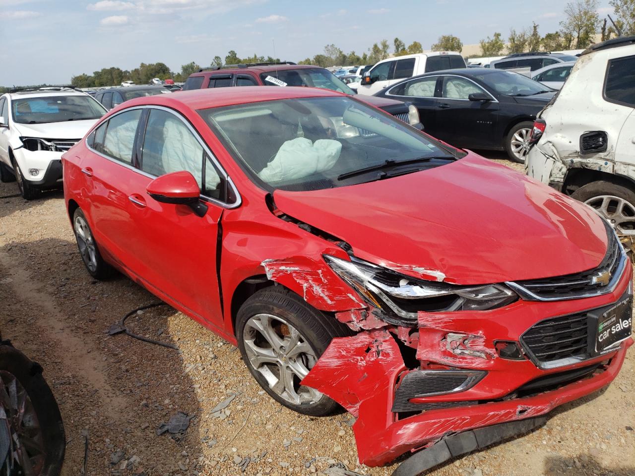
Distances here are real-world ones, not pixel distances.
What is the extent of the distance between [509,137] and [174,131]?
21.9 ft

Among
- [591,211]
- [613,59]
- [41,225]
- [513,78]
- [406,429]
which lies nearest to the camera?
[406,429]

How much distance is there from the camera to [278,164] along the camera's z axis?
305 centimetres

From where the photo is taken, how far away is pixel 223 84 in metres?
9.62

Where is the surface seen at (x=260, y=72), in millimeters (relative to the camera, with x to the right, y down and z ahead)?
(-998, -2882, 9125)

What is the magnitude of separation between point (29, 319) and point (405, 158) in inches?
135

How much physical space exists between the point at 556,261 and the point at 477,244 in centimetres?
34

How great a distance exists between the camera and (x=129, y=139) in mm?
3947

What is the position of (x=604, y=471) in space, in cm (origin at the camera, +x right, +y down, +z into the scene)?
(130, 106, 238)

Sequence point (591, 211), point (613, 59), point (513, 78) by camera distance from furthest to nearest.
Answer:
point (513, 78)
point (613, 59)
point (591, 211)

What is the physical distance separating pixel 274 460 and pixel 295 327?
69cm

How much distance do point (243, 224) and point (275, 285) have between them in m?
0.37

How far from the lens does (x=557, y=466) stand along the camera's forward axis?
2.42 m

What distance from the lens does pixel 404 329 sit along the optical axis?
223 cm

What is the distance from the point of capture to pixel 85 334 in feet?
13.5

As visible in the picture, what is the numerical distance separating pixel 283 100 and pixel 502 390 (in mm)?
2382

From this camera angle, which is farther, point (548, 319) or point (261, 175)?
point (261, 175)

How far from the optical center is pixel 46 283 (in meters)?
5.22

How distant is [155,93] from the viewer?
13883 mm

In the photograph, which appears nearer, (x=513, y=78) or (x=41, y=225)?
(x=41, y=225)

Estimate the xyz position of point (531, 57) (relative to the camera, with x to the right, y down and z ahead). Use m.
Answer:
(7.63, -6.46, 18.70)

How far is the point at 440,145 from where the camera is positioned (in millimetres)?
3715

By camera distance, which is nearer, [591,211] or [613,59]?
[591,211]
